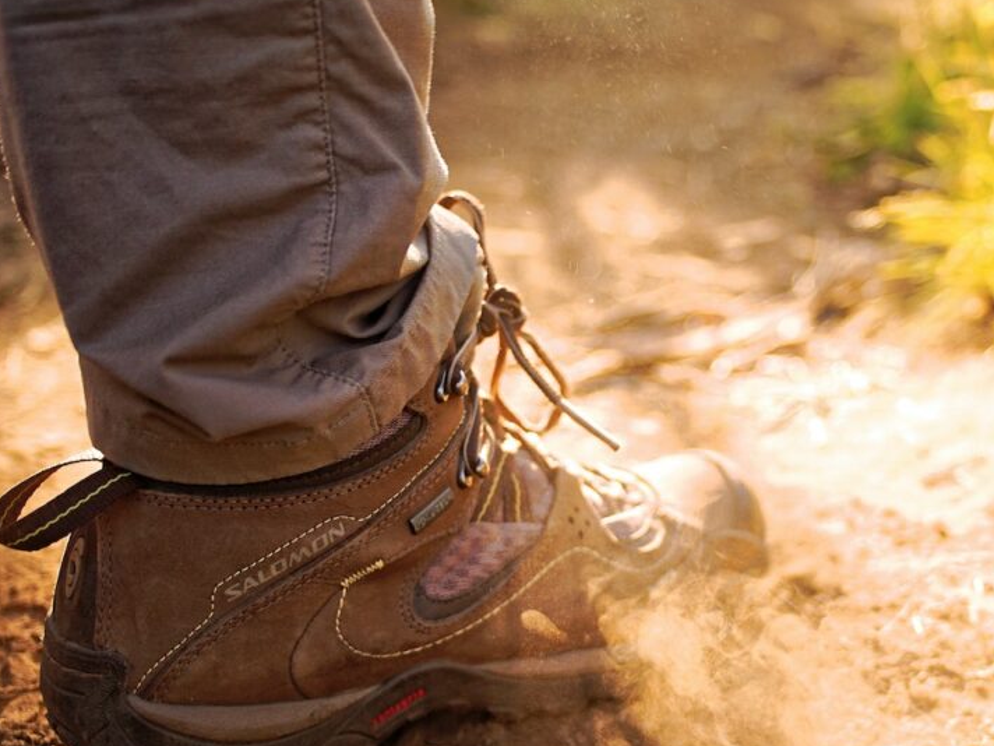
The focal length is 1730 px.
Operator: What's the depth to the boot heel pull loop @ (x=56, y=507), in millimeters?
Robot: ~606 millimeters
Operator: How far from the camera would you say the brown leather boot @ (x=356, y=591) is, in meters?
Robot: ~0.634 meters
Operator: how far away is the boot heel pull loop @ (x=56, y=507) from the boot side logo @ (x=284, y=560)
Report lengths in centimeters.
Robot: ~8.2 centimeters
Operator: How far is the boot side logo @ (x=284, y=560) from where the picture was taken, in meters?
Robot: ~0.613 meters
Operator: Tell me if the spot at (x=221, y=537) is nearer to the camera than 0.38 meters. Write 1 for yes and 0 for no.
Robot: 0
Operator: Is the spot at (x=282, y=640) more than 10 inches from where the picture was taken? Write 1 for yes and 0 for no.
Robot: 1
